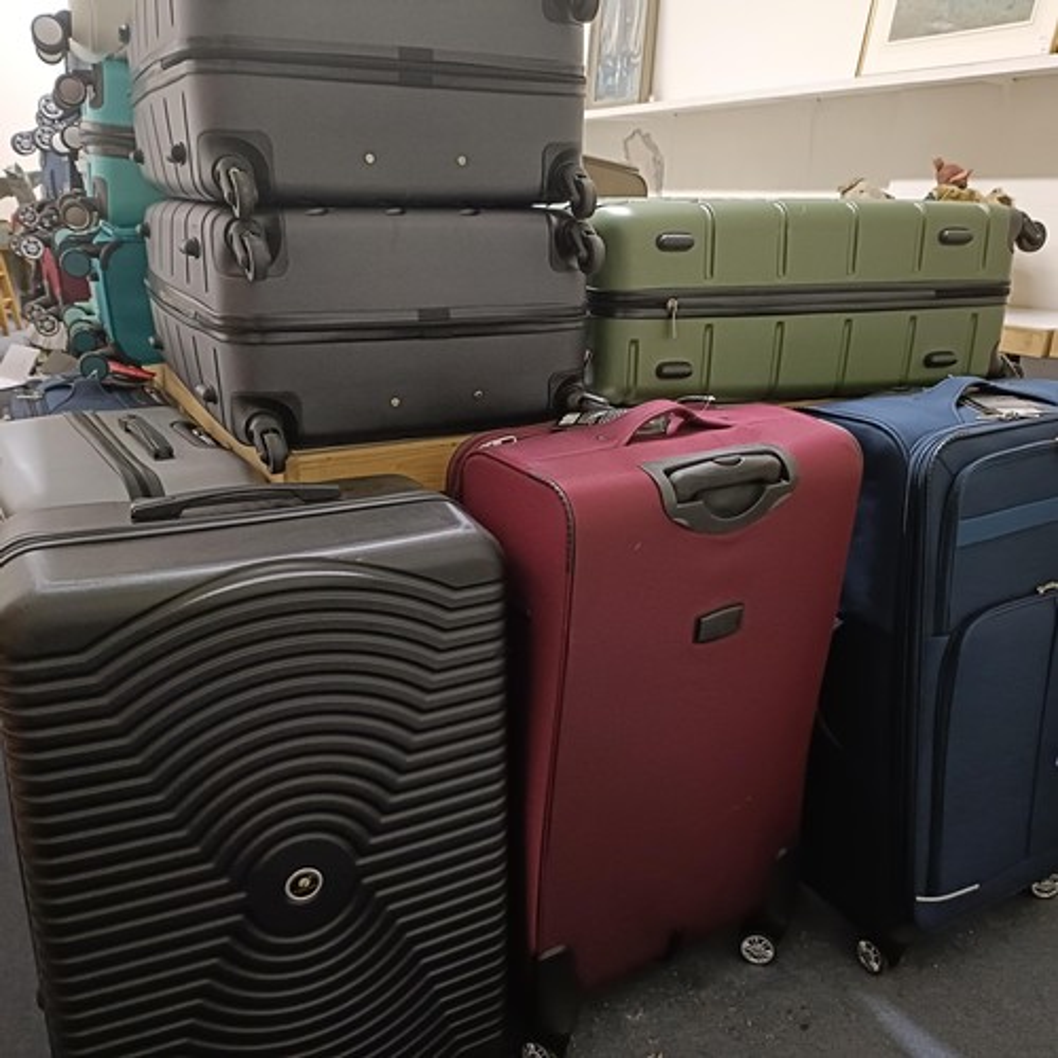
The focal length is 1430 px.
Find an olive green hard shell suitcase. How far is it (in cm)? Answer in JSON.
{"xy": [796, 297], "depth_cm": 195.6}
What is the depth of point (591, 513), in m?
1.56
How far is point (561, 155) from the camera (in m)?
1.78
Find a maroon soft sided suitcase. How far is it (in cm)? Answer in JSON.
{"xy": [659, 667], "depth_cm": 168.1}
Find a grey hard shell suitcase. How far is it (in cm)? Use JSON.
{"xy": [369, 316], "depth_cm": 170.4}
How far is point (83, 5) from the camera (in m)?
2.27
